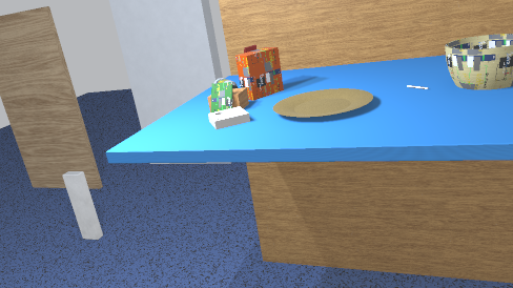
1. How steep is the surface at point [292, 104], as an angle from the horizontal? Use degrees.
13
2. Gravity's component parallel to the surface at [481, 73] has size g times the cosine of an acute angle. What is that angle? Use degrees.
14
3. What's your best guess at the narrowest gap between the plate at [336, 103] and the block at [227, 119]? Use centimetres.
6
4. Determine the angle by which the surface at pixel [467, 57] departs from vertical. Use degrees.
3
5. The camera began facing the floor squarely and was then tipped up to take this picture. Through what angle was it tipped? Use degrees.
71
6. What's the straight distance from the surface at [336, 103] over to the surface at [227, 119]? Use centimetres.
26
